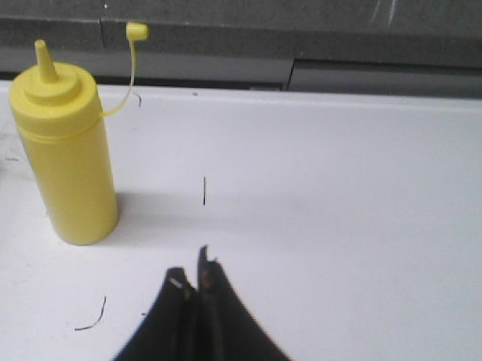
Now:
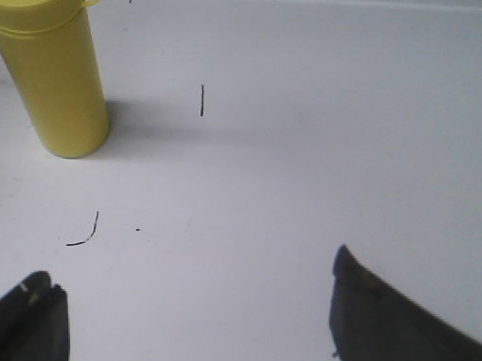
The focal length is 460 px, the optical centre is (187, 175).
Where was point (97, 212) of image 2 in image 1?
[105, 297]
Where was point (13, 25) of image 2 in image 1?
[40, 132]
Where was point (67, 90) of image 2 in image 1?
[83, 184]
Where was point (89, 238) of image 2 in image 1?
[96, 322]
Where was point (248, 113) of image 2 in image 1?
[246, 203]
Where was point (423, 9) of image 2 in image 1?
[402, 110]
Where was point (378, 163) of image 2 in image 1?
[369, 250]
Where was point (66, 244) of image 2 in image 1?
[74, 329]
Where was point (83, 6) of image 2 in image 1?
[101, 116]
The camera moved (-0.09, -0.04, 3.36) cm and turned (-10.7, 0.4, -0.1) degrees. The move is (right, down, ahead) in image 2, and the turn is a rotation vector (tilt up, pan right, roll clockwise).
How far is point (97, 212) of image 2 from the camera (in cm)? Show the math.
In image 1: (105, 297)
Lens distortion: small
With the camera's turn undone = (105, 297) rotated by (10.7, -0.4, 0.1) degrees = (104, 208)
Shift in x = 104 - 97 = 7 px, too small to triangulate
Estimated depth ≈ 38.0 cm
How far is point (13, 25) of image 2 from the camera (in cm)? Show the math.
In image 1: (40, 132)
Lens distortion: small
With the camera's turn undone = (40, 132) rotated by (10.7, -0.4, 0.1) degrees = (31, 42)
Shift in x = 31 - 13 = 18 px
Pixels from centre = 31 - 187 = -156 px
Depth = (focal length × move right - pixels from centre × move ahead) / shift = (460 × (-0.09) - (-156) × 3.36) / 18 = (-41.4 - (-524.16)) / 18 = 482.76 / 18 = 26.8 cm
